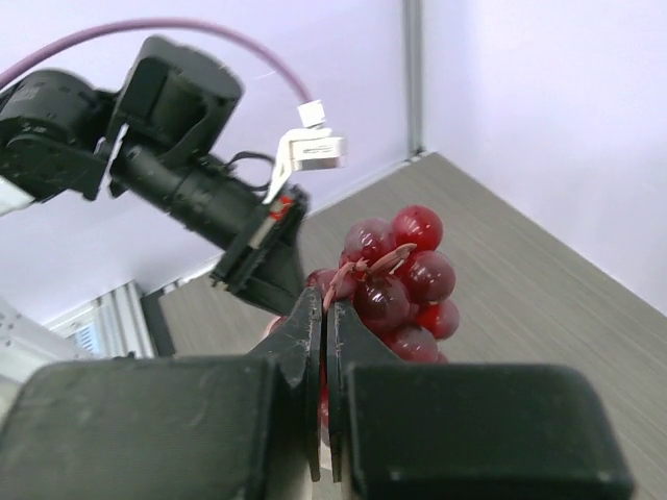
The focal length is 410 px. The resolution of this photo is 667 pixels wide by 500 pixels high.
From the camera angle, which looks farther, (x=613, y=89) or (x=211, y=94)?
(x=613, y=89)

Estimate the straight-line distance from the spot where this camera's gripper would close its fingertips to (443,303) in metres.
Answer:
0.055

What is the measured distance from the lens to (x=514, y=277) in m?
0.720

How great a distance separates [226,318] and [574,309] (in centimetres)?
60.7

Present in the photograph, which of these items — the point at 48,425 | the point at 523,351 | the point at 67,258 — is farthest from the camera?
the point at 67,258

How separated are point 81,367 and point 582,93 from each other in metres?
0.699

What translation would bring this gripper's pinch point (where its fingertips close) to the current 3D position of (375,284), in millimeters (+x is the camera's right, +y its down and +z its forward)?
(18, -5, 6)

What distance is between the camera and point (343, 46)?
0.764m

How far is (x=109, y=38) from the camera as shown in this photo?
0.576 metres

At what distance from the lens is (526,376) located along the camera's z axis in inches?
1.35

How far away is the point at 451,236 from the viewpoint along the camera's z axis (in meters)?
0.802

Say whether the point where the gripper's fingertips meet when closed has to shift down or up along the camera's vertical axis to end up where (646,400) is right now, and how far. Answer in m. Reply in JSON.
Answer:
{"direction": "down", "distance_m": 0.192}

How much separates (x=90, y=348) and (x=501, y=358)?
0.740m

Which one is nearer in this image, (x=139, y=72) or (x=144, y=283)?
(x=139, y=72)

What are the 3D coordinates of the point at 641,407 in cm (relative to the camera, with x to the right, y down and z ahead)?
(42.2, 21.8, 55.5)

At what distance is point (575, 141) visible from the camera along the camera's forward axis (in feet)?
2.048

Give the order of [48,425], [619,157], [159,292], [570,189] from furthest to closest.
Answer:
[159,292] → [570,189] → [619,157] → [48,425]

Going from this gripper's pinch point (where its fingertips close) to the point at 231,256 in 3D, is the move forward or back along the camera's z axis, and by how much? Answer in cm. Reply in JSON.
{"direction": "forward", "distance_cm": 17.2}

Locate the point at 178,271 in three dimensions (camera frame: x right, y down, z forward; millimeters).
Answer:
(-352, 49, 918)

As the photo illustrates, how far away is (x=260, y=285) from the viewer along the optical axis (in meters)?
0.357

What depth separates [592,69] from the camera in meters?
0.547

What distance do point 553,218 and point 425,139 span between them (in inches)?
14.65

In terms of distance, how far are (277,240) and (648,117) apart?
0.506 meters

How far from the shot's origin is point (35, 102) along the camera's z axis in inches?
10.78

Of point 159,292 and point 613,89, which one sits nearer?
point 613,89

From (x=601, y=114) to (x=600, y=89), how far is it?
0.035 m

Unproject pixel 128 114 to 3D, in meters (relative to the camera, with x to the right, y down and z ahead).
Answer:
(-0.145, -0.095, 0.285)
